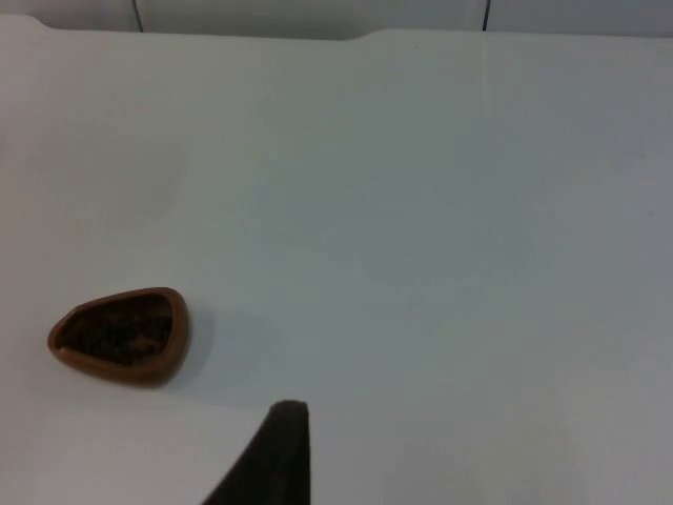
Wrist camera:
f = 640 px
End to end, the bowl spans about 10 cm.
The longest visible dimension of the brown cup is 10 cm.
